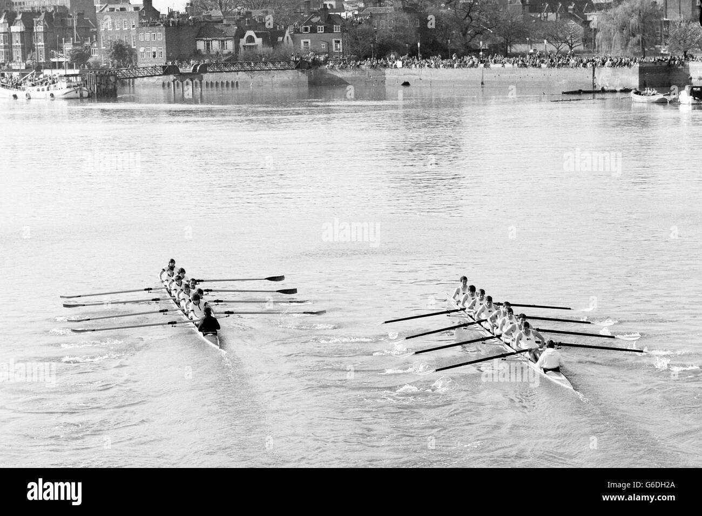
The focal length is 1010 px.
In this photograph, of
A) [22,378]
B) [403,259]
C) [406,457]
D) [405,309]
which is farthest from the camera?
[403,259]

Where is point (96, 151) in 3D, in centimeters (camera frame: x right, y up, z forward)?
(-1487, 623, 5875)

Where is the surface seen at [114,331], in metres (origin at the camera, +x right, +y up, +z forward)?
(-5.22, -1.62, 22.17)

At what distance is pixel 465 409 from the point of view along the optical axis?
17.5 metres

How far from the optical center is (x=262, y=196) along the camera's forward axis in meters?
40.4

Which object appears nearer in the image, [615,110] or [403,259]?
[403,259]

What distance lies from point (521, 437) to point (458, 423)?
1.11 meters

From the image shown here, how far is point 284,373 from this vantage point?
63.3ft

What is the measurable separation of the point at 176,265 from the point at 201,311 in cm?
603

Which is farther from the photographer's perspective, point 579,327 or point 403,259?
point 403,259

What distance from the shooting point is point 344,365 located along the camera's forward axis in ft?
64.5

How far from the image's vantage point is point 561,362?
19.4m

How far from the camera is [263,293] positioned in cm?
2491

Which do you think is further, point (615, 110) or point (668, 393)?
point (615, 110)

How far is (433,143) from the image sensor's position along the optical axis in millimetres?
57469

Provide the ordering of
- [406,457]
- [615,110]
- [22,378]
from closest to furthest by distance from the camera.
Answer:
[406,457] → [22,378] → [615,110]

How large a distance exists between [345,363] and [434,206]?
17413mm

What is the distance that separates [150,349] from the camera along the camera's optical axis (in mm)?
20859

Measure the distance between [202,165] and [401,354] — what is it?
32.5 m

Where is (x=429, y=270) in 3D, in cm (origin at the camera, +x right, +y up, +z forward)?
(211, -34, 2698)

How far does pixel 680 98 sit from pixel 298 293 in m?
59.3

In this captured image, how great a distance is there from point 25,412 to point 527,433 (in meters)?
8.77

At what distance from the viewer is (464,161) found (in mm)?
49625
